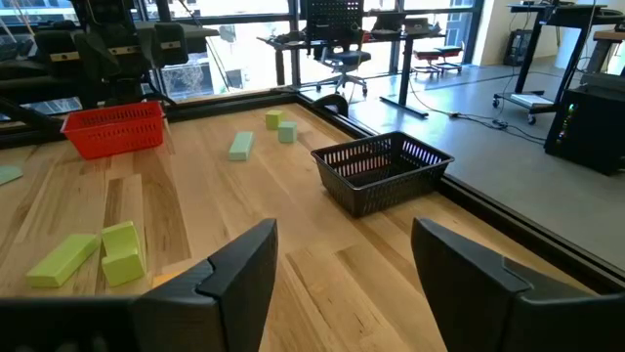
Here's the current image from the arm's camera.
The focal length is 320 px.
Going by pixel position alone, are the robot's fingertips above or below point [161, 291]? above
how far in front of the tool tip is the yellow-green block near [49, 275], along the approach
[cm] around 14.4 cm
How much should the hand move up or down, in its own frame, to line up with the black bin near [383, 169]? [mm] 106 mm down
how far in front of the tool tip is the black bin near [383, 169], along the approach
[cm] around 37.0 cm
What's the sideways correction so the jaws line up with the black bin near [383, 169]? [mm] 88 mm right
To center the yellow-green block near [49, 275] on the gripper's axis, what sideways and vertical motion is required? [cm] 26.3 cm left and 13.2 cm down
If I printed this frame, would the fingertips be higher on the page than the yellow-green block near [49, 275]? yes
